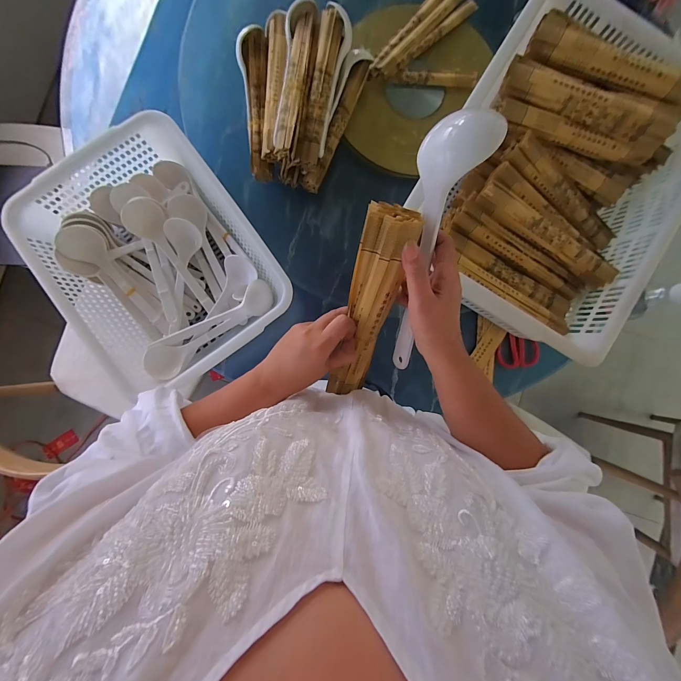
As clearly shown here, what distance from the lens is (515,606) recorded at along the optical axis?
17.6cm

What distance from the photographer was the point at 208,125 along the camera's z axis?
664 millimetres

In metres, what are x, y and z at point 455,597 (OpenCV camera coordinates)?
(0.066, 0.149, 0.178)

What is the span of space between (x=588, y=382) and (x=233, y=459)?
181.7 cm

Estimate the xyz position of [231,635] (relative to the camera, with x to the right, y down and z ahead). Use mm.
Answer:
(-53, 143, 149)

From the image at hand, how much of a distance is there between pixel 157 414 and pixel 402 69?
2.596ft

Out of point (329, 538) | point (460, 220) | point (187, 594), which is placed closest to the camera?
point (187, 594)

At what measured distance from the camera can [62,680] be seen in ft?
0.44

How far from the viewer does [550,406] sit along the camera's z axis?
4.854 ft

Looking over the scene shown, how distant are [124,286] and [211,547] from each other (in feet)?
1.91

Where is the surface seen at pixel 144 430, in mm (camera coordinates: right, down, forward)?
(-210, 97, 330)

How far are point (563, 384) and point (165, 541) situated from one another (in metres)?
1.78

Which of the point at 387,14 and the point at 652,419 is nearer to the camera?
the point at 387,14

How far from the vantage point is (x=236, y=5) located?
66.0 cm

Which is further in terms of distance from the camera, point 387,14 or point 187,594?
point 387,14

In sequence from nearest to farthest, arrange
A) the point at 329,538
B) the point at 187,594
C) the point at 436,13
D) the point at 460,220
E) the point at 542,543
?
the point at 187,594 → the point at 329,538 → the point at 542,543 → the point at 460,220 → the point at 436,13

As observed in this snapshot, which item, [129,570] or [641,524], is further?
[641,524]

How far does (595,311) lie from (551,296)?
73 mm

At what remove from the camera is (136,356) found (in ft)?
1.90

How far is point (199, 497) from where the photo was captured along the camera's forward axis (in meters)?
0.21

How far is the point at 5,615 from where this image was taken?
0.515 feet

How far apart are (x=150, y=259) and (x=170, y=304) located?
9.3 cm

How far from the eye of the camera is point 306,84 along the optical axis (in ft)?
1.81
